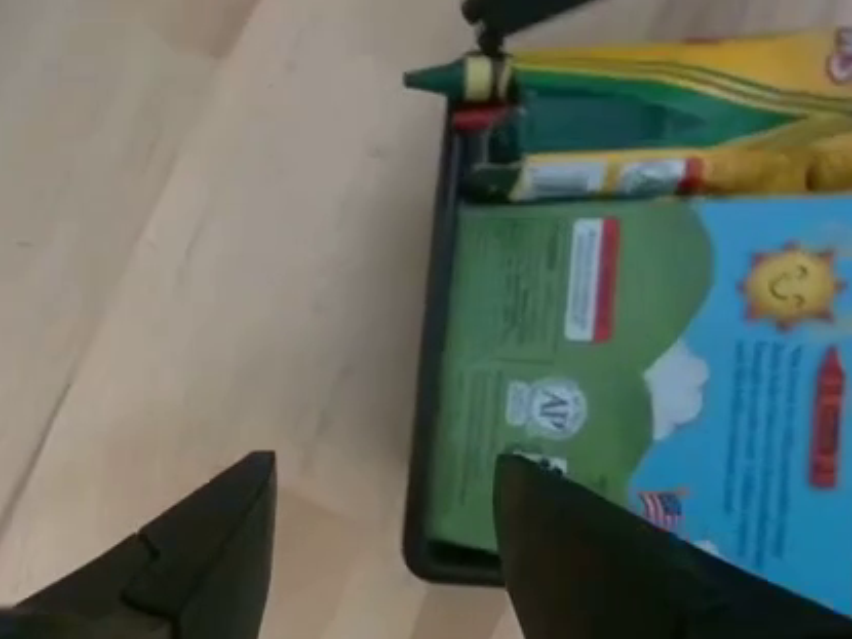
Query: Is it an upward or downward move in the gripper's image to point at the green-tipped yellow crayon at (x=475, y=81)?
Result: It's up.
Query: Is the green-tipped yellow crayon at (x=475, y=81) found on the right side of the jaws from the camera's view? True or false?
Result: true
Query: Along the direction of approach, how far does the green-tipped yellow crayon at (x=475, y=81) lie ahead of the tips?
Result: 4.8 cm or so.
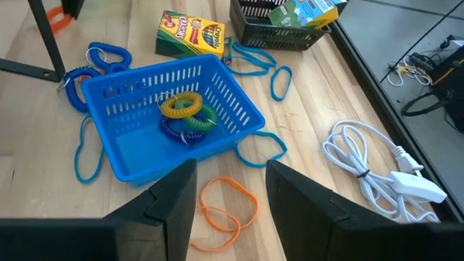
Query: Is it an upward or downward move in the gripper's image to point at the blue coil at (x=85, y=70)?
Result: It's up.
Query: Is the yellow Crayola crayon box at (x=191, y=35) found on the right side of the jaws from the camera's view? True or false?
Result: false
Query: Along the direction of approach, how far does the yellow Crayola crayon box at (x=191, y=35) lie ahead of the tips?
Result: 29.2 cm or so.
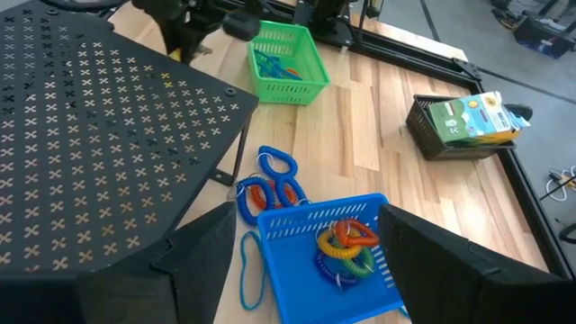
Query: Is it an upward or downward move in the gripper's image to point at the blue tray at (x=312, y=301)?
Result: It's down.
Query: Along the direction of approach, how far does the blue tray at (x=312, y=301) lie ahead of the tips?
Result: 13.4 cm or so.
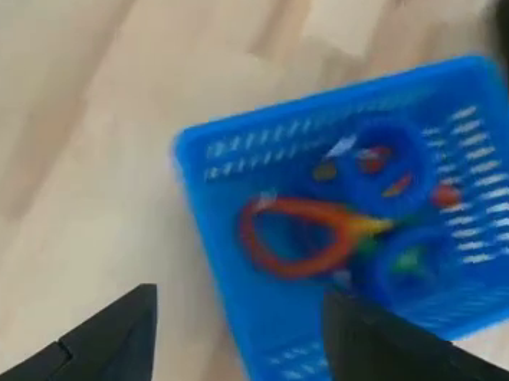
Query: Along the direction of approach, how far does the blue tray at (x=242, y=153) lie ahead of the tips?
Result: 11.9 cm or so.
